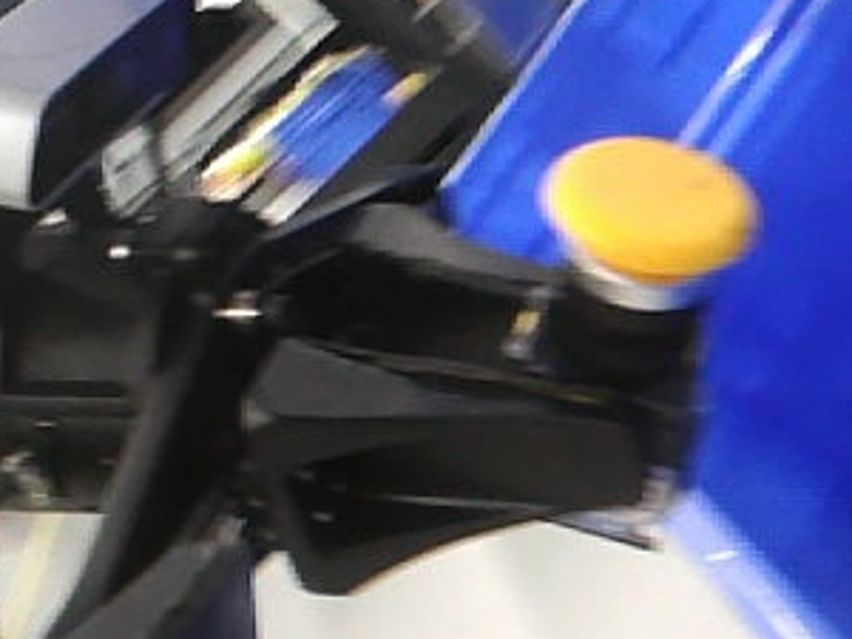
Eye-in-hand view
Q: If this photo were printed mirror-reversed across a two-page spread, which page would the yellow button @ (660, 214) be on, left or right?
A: Left.
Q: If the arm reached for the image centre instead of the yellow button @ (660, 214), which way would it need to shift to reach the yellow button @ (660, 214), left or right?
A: Right.
